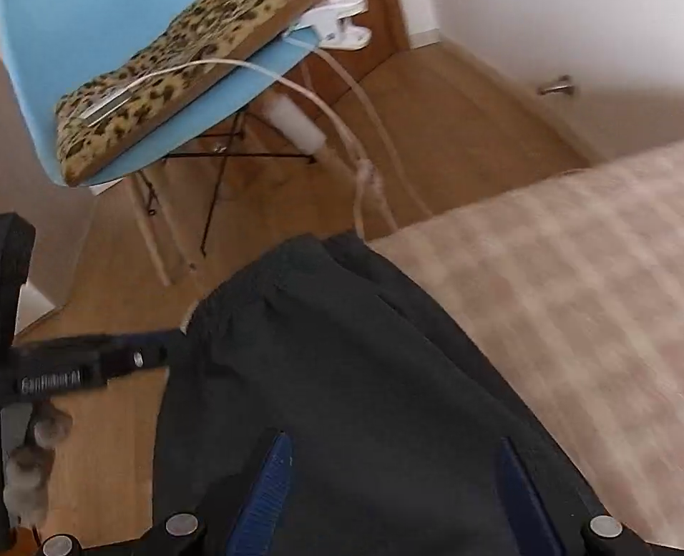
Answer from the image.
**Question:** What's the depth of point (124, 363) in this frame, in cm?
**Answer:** 20.8

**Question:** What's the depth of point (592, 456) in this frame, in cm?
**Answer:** 15.2

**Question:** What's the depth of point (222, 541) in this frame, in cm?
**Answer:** 7.0

